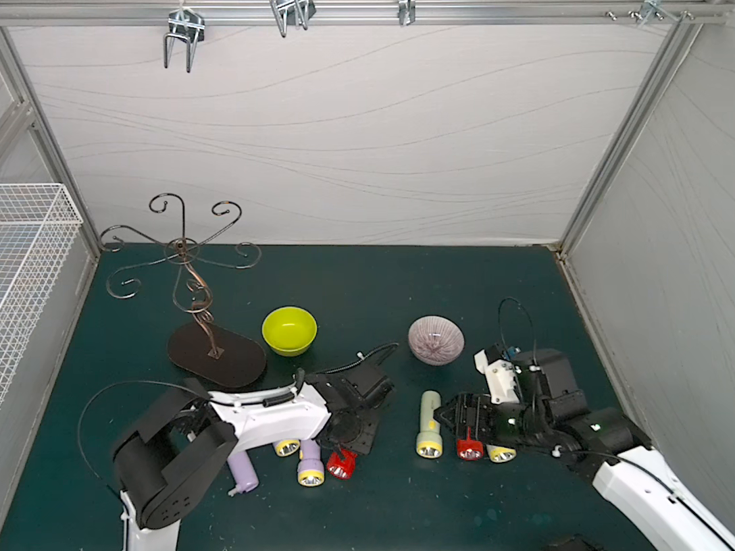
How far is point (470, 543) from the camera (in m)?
0.82
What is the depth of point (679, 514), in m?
0.48
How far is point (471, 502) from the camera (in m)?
0.85
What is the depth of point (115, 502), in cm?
51.6
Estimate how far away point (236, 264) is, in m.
0.77
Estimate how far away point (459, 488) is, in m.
0.86
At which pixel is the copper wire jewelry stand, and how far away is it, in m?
(192, 348), 1.019 m
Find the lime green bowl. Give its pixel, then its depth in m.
(290, 331), 1.052 m
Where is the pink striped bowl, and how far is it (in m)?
(436, 341), 1.046 m
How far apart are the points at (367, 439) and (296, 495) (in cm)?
16.6
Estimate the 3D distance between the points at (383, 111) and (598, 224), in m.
0.60
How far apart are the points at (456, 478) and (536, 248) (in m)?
0.67
